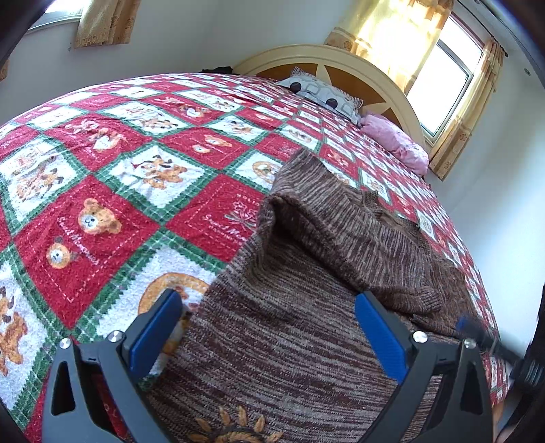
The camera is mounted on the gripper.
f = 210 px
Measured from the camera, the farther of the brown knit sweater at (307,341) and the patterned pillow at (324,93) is the patterned pillow.
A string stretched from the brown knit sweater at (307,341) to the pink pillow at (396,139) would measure 141.5 centimeters.
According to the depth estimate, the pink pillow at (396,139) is 111.9 centimeters from the camera.
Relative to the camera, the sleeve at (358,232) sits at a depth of 22.4 centimeters.
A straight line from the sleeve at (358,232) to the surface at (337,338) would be 13.6 centimeters long.
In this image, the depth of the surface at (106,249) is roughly 9.6 centimeters.
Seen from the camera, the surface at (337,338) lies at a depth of 11.7 centimeters.
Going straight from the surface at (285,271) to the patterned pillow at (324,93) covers 140.9 centimeters.
